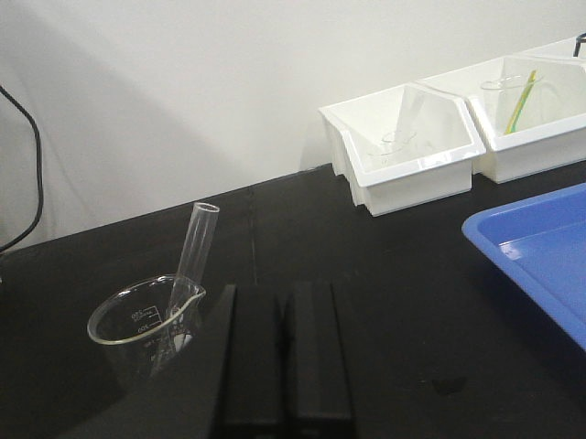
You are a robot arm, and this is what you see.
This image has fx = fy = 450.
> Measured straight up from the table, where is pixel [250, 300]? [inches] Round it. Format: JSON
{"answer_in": 8}
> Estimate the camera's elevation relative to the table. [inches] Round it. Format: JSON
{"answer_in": 10}
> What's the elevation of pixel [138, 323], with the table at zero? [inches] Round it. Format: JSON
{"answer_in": 3}
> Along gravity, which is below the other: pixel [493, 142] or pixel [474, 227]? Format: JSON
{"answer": "pixel [474, 227]"}
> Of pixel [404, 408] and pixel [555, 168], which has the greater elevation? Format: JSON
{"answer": "pixel [404, 408]"}
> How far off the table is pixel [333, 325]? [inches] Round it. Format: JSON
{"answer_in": 8}
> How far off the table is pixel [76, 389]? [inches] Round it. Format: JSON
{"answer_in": 0}
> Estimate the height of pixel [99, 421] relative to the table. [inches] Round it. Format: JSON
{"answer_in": 9}
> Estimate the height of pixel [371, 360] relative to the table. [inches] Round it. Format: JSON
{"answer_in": 8}
